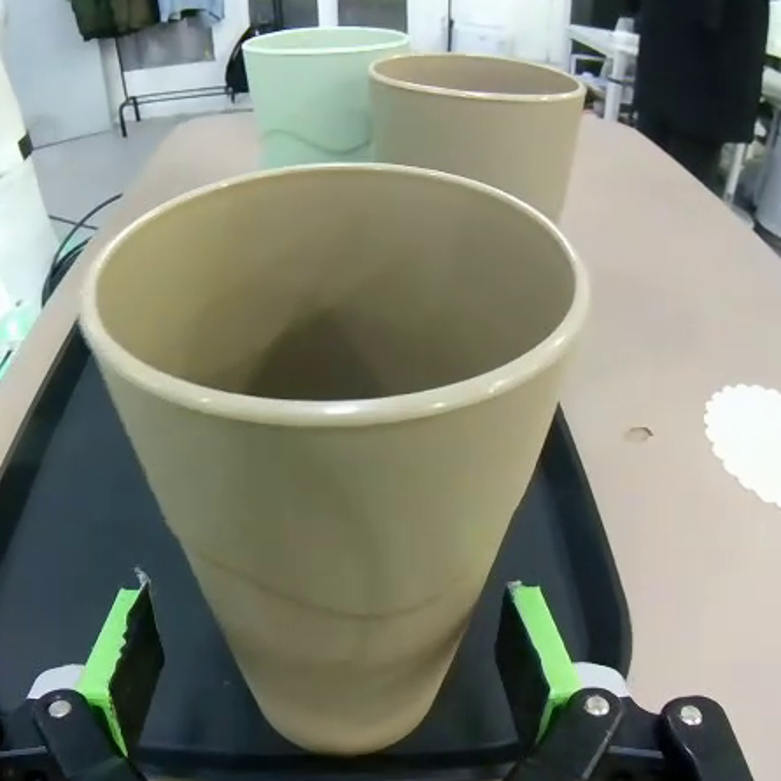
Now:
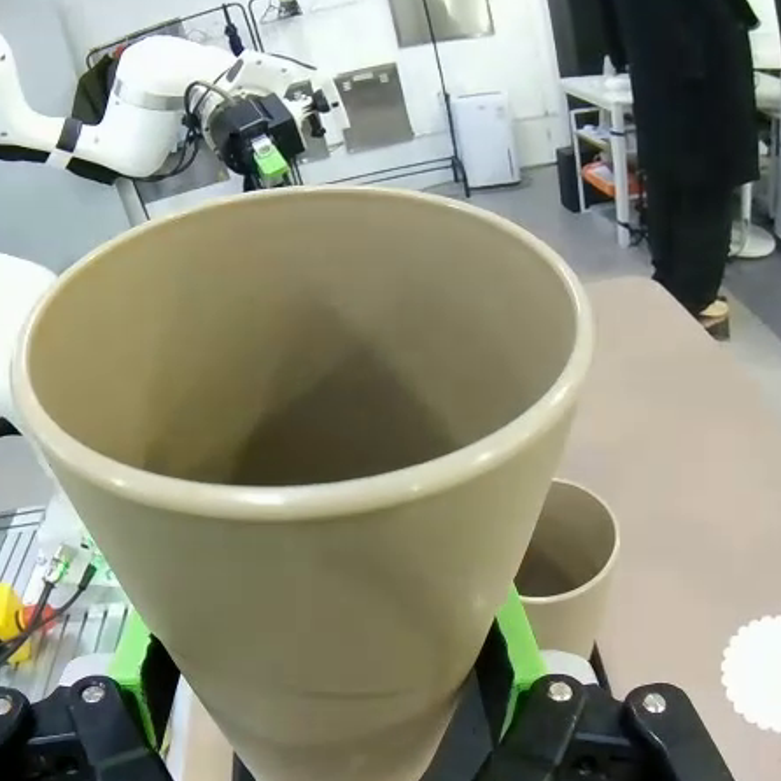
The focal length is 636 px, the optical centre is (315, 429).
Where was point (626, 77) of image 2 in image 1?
[636, 35]
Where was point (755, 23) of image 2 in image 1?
out of view
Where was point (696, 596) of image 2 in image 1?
[667, 346]
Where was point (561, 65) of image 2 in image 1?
[573, 13]
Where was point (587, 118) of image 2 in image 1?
[588, 65]
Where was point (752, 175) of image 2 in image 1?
[748, 137]
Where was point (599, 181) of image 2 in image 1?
hidden
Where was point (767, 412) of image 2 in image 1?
[749, 234]
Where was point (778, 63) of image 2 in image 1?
out of view
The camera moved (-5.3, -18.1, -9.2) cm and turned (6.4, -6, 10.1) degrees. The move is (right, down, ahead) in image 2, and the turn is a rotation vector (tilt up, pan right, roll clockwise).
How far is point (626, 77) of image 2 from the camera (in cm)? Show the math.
Match in image 1: (636, 35)
Lens distortion: too large to triangulate
Depth ≈ 260.1 cm
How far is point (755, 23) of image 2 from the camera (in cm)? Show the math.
Match in image 1: out of view, so can't triangulate
Depth ≈ 131.0 cm
